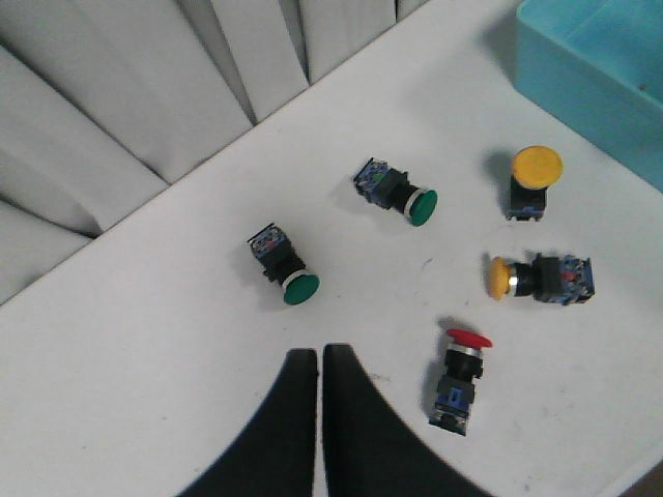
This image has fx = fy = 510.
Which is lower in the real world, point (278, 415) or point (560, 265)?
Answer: point (560, 265)
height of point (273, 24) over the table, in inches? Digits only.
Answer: 5.5
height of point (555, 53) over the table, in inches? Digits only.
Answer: 3.6
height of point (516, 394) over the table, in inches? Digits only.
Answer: 0.0
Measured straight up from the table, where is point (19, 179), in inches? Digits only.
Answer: 6.0
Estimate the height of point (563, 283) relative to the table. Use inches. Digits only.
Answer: 1.3
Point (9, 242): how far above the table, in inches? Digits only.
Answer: 4.1
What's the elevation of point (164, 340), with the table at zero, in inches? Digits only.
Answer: 0.0
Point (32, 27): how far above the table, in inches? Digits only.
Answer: 10.2
